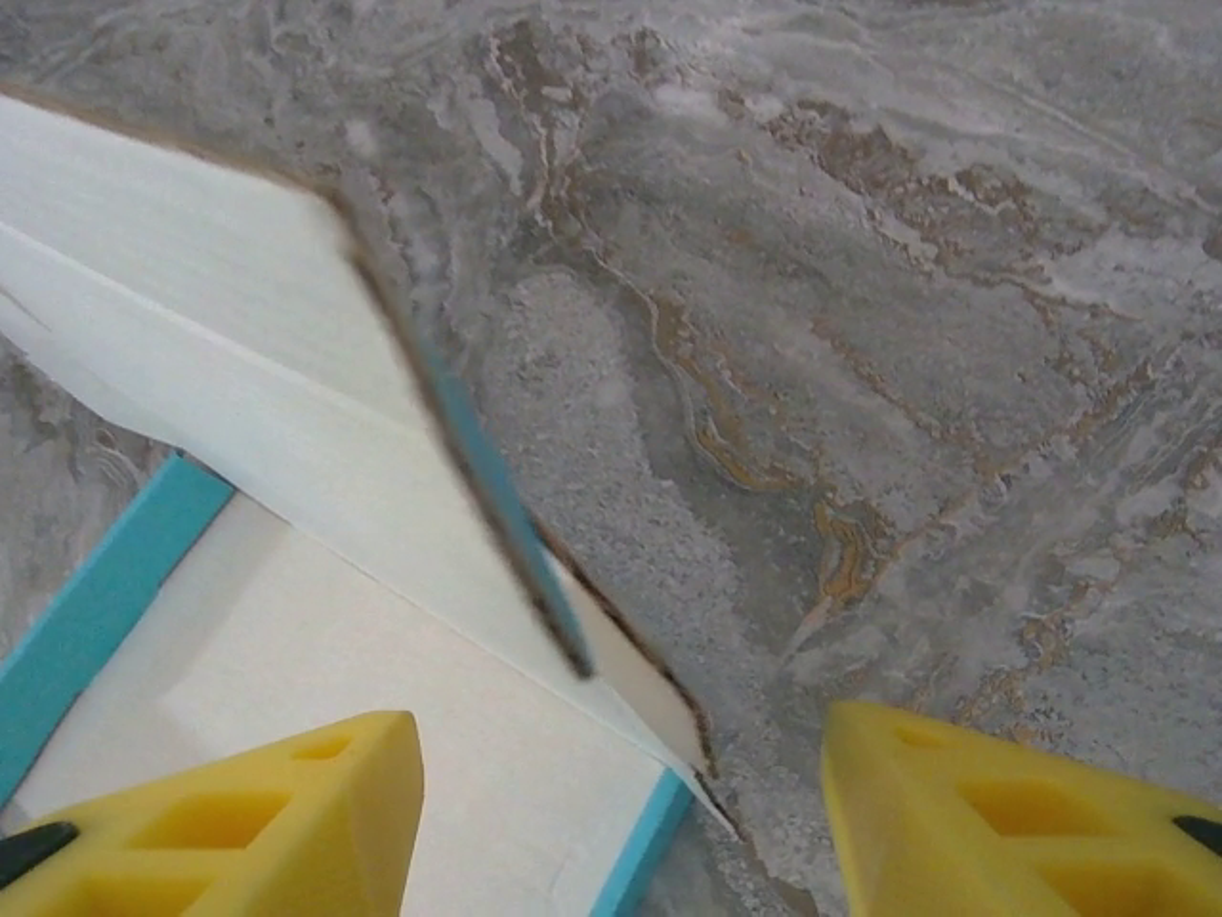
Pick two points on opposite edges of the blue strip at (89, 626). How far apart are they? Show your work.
Real size ~ 2.6 cm
Opposite edges: (54, 601), (118, 647)
Size in the image = sqrt((118 - 54)**2 + (647 - 601)**2) = 79 px
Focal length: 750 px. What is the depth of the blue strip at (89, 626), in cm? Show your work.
Distance from the camera = focal length * real size / size in the image = 750 * 2.6 / 79 = 24.7 cm
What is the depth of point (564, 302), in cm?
27.3
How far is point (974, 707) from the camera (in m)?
0.18
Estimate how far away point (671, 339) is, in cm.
25.4
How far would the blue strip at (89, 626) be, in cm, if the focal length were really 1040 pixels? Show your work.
Distance from the camera = focal length * real size / size in the image = 1040 * 2.6 / 79 = 34.2 cm
